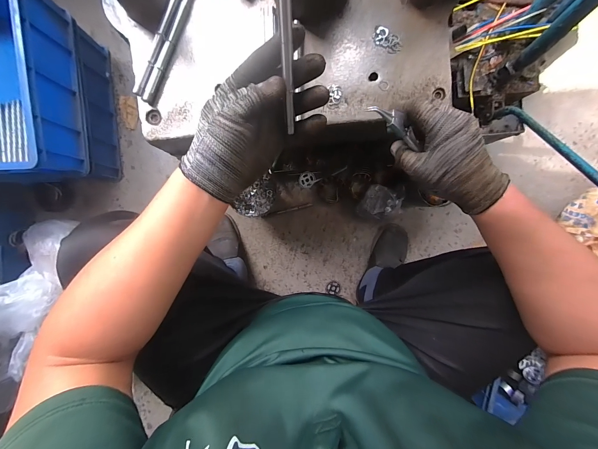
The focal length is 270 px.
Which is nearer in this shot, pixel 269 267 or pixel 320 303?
pixel 320 303

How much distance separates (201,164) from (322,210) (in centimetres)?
59.8

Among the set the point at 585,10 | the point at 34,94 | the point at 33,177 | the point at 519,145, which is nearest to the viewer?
the point at 585,10

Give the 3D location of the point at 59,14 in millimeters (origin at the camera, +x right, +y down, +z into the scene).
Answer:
(-537, -470, 602)

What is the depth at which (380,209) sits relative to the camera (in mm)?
784

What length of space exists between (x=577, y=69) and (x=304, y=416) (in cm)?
141.0

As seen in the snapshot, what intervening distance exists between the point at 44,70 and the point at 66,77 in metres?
0.058

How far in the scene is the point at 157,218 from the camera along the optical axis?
280 millimetres

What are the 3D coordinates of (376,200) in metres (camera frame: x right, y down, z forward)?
(0.221, -0.067, 0.764)

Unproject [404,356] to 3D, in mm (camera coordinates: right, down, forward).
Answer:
(148, 184, 376)

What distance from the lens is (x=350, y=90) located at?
395 millimetres

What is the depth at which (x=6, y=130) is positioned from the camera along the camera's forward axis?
26.15 inches

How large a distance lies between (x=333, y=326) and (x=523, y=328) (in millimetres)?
249

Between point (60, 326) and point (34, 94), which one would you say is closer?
point (60, 326)

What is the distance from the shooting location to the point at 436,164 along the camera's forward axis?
0.999ft

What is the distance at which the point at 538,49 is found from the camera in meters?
0.408

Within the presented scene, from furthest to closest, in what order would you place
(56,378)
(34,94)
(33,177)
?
1. (33,177)
2. (34,94)
3. (56,378)

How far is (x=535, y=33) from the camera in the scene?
16.60 inches

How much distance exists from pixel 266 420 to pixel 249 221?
0.622 metres

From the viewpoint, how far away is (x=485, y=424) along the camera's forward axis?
10.22 inches

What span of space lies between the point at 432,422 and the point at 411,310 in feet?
0.742

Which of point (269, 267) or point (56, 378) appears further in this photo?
point (269, 267)

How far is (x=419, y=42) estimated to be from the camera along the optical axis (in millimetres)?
396
